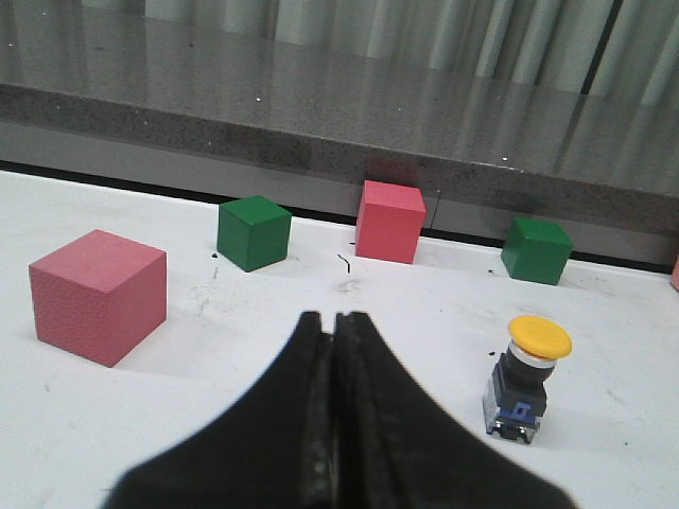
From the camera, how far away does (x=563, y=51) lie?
1.092m

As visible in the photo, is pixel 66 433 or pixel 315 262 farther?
pixel 315 262

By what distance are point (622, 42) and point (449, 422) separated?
1221 mm

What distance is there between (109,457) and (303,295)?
0.657 feet

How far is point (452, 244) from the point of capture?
0.576 m

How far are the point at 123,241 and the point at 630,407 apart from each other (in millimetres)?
387

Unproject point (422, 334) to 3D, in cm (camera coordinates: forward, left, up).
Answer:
(42.6, -6.7, -8.5)

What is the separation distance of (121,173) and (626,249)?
57.0 cm

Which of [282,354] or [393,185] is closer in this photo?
[282,354]

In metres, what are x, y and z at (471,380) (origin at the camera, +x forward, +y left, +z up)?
(0.387, -0.097, -0.110)

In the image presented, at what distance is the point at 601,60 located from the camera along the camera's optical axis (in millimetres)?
1096

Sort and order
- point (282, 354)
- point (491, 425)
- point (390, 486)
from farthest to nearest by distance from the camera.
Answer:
1. point (491, 425)
2. point (282, 354)
3. point (390, 486)

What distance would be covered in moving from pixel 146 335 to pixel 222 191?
9.43 inches

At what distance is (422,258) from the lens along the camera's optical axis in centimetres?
54.0

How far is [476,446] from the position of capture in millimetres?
68

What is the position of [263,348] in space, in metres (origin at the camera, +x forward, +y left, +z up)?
(0.380, 0.056, -0.086)

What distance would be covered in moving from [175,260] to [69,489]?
22.6 cm

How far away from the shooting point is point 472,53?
3.685 feet

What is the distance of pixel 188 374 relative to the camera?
13.62 inches

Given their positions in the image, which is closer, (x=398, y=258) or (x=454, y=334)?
(x=454, y=334)

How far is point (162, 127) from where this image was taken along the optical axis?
54.5 cm

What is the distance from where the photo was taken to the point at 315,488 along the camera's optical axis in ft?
0.199

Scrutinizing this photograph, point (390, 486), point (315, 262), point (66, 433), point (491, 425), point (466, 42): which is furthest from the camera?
point (466, 42)
